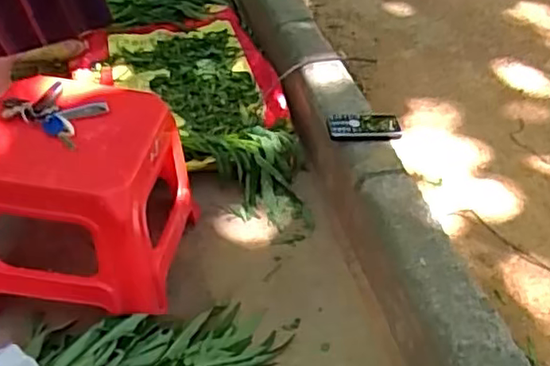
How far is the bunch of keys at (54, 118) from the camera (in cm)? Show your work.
Endpoints: (1, 115), (108, 107)
Actual size ≈ 14.5 cm
Apparent size = √((108 - 1)² + (115 - 107)²) = 107 px
Focal length ≈ 620 px
Distance from the camera = focal length · actual size / apparent size = 620 · 14.5 / 107 = 84.0 cm
